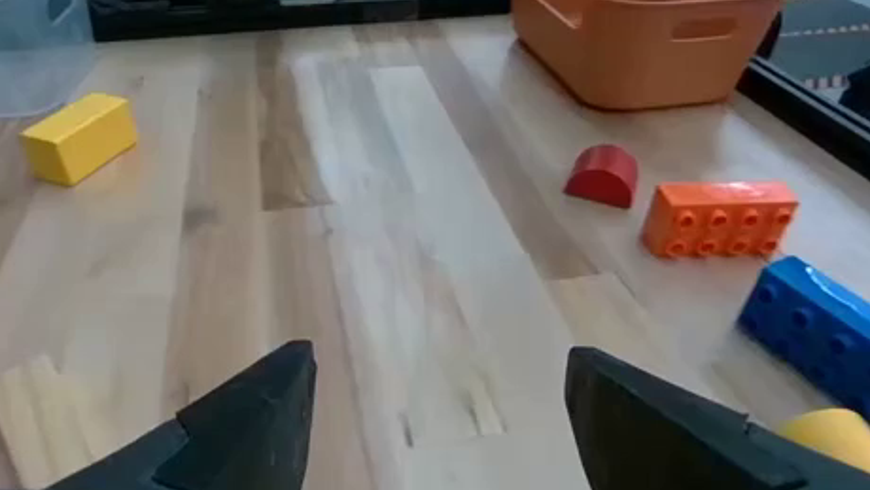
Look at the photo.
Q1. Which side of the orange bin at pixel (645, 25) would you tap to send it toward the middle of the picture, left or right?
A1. Right.

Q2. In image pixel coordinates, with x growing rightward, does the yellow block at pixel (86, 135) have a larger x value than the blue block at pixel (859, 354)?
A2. No.

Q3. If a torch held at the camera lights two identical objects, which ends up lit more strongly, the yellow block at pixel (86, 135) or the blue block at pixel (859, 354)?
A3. The blue block.

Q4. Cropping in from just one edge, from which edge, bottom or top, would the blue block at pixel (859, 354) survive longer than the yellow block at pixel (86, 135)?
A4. Top.

